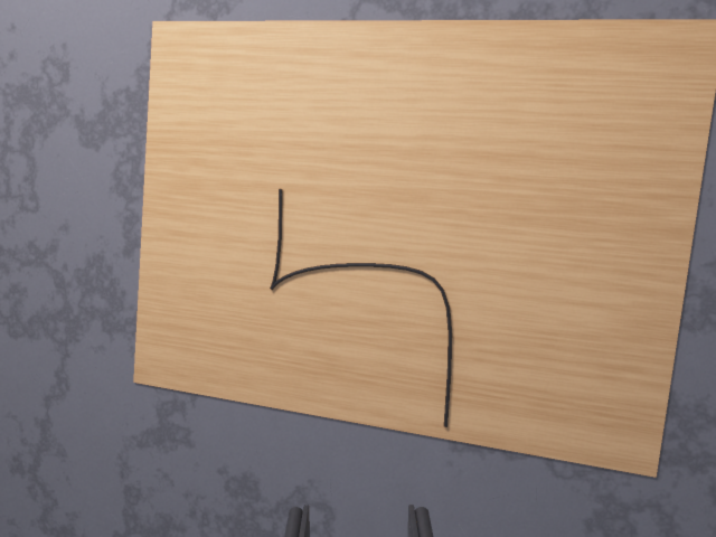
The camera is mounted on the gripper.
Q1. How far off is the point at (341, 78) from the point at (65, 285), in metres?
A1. about 0.330 metres

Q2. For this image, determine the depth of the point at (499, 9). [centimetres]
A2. about 34.6 centimetres

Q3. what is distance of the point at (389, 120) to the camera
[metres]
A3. about 0.366 metres

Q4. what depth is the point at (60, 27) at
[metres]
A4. about 0.427 metres

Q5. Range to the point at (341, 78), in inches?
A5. about 14.6 inches

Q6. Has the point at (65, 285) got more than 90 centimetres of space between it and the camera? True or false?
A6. false

